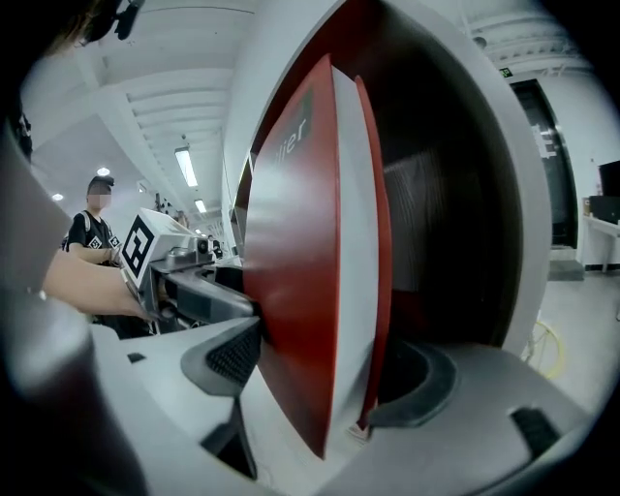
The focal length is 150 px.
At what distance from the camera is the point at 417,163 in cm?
13.9

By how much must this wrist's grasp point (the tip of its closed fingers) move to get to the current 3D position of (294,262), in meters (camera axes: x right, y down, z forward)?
(-0.004, -0.044, -0.014)

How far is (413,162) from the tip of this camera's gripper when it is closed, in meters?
0.209

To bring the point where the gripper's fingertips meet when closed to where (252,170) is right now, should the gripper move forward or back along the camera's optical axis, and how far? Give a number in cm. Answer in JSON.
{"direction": "forward", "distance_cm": 10.7}

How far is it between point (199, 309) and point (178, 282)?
0.114 ft

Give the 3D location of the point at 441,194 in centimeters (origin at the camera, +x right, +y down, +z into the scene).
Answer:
(14.5, -6.1, 12.7)

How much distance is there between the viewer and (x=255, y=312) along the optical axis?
108mm

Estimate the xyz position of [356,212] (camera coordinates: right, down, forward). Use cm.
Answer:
(2.2, -1.8, 7.0)

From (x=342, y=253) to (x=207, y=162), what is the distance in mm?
3347

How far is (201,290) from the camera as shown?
0.346 feet

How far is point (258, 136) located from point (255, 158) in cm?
4.3

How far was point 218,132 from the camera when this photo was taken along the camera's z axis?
163.0 cm

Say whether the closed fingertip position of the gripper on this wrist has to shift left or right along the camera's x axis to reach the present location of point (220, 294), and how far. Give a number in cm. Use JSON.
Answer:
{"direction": "left", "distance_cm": 6.9}

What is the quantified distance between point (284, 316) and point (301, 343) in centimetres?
2.3

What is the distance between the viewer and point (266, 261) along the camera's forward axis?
116 mm

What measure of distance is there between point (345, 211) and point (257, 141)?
0.212 m

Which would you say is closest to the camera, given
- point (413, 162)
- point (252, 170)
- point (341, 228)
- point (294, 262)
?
point (341, 228)

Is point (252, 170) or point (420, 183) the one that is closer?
point (420, 183)

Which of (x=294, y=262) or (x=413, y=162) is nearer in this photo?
(x=294, y=262)

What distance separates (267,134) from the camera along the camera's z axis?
17.4 centimetres

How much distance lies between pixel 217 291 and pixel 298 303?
0.251 feet

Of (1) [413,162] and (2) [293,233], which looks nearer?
(2) [293,233]

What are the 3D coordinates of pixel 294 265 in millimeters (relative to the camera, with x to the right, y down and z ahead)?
(-10, 11, 91)

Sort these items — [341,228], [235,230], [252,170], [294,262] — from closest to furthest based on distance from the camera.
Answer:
1. [341,228]
2. [294,262]
3. [252,170]
4. [235,230]

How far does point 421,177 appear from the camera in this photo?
140 millimetres

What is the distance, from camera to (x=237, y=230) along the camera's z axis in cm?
73.3

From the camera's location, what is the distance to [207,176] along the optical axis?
263.7cm
